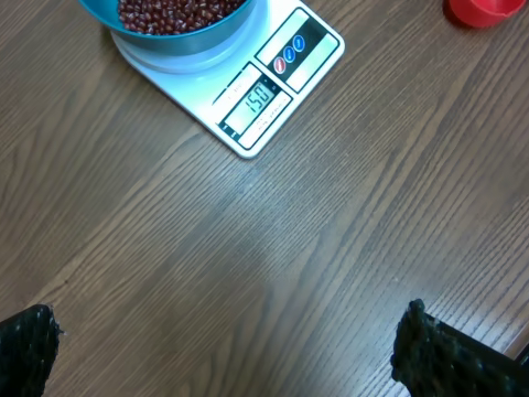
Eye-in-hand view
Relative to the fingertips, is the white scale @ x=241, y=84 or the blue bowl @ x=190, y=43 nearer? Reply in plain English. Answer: The nearer one: the blue bowl.
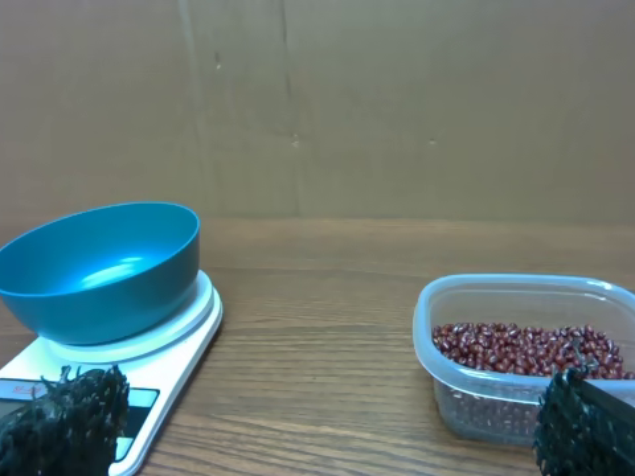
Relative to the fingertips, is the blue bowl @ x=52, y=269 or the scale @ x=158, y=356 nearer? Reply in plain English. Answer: The nearer one: the scale.
